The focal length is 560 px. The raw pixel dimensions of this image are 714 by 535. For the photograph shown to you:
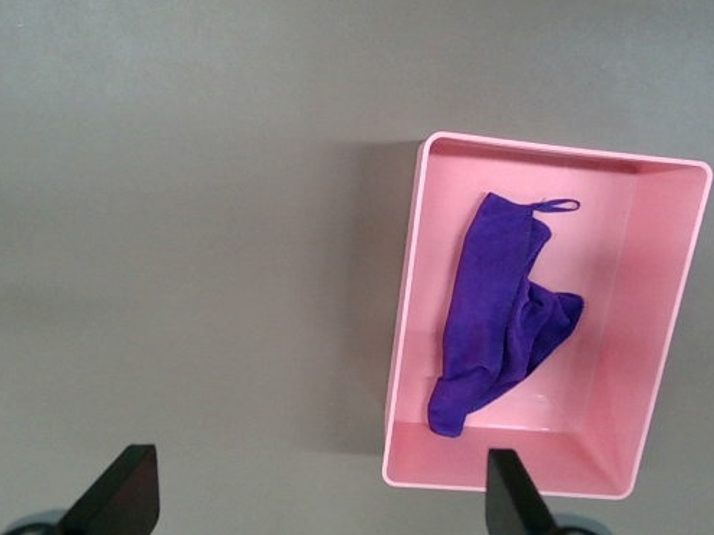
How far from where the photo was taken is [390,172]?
543 millimetres

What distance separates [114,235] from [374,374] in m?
0.298

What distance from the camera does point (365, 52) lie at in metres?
0.514

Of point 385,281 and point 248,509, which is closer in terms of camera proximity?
point 385,281

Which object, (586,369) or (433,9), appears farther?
(586,369)

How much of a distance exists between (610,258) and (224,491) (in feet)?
1.600

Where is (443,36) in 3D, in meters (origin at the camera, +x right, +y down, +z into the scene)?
(0.080, -0.214, 0.511)

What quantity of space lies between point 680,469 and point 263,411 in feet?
1.575

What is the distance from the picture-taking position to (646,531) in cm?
65.6

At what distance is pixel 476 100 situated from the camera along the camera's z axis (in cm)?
52.7

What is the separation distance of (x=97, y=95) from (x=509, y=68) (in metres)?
0.387

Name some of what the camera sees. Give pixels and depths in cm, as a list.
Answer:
- pink bin [658,328]: 49.6 cm

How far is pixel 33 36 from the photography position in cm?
50.4

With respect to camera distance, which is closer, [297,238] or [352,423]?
[297,238]

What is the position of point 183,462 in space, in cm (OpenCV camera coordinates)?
(-19.0, 21.4, 61.7)

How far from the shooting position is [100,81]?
0.514 meters

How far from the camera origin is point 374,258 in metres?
0.564

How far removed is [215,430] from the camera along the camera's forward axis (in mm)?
608
